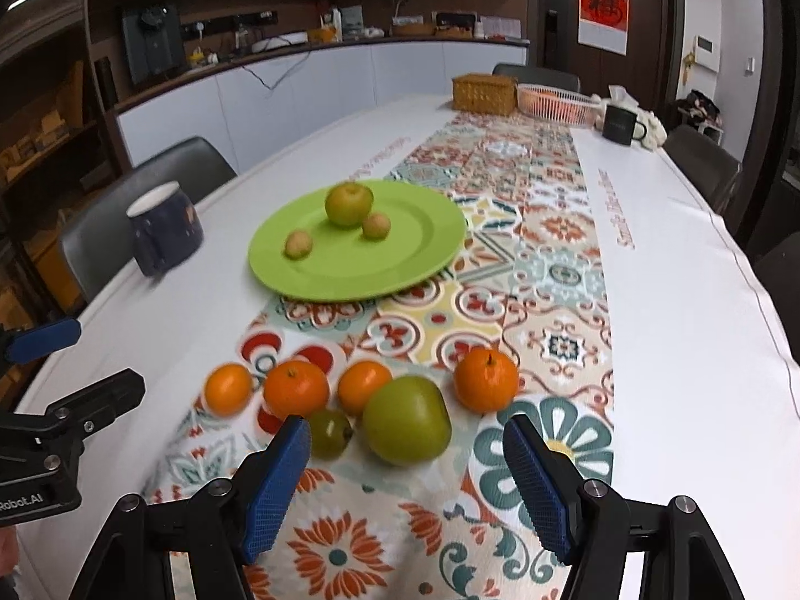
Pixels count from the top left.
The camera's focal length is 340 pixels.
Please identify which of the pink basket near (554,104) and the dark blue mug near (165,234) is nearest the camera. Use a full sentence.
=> Between the pink basket near (554,104) and the dark blue mug near (165,234), the one more in the foreground is the dark blue mug.
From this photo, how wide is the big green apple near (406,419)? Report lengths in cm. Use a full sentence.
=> In reality, the big green apple near (406,419) is 4.6 centimetres wide.
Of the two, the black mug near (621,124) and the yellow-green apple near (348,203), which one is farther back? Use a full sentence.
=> Of the black mug near (621,124) and the yellow-green apple near (348,203), the more remote from the camera is the black mug.
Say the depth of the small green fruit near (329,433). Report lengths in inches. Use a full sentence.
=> The distance between the lens and the small green fruit near (329,433) is 7.1 inches.
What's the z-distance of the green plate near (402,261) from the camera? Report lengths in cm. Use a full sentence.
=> From where the picture was taken, the green plate near (402,261) is about 30.5 centimetres away.
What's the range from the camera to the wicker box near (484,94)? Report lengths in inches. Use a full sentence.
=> The estimated depth of the wicker box near (484,94) from the camera is 28.3 inches.
